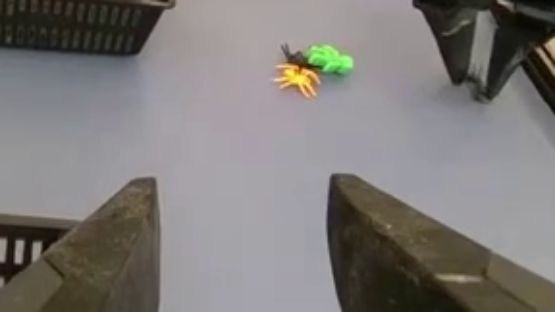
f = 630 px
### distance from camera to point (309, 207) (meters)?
Approximately 0.37m.

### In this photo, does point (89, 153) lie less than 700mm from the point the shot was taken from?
Yes

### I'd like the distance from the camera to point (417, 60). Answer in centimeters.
It's 52cm away.

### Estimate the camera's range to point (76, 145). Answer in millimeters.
It's 341mm away.

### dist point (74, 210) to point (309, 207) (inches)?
Close to 5in.

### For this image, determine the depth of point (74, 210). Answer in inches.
I'd say 12in.

